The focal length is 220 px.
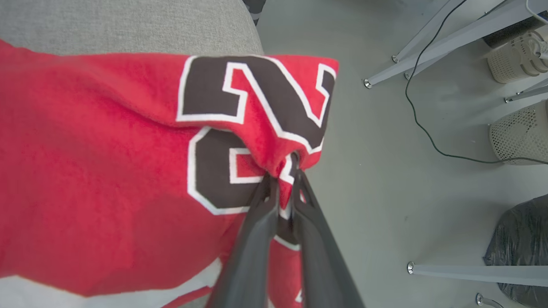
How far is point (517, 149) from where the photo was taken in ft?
3.04

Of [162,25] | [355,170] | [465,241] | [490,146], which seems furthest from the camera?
[490,146]

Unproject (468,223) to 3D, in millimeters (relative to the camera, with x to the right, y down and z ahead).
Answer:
(830, 295, 892)

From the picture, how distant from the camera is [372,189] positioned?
78.6cm

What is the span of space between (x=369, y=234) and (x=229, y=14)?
0.75 metres

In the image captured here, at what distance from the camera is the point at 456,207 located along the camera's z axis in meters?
0.90

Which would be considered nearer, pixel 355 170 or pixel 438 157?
pixel 355 170

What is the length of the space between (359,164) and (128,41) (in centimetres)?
75.1

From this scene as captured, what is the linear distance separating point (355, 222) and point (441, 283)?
450 mm

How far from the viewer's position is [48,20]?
0.15 m

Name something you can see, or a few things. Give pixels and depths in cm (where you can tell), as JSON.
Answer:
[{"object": "metal leg", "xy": [481, 273]}, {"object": "dark bag", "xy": [532, 243]}, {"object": "white mesh basket", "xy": [521, 137]}, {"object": "white sleeve", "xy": [45, 302]}, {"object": "grey floor", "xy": [375, 181], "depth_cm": 79.7}]

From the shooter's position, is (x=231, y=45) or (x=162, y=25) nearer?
(x=162, y=25)

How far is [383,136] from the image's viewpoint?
85.8 cm

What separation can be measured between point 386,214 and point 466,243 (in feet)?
1.40

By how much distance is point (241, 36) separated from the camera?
23.6cm

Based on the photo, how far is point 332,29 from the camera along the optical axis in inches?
35.61

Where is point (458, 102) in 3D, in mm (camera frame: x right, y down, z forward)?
(897, -253, 1028)

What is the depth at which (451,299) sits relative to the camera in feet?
2.60
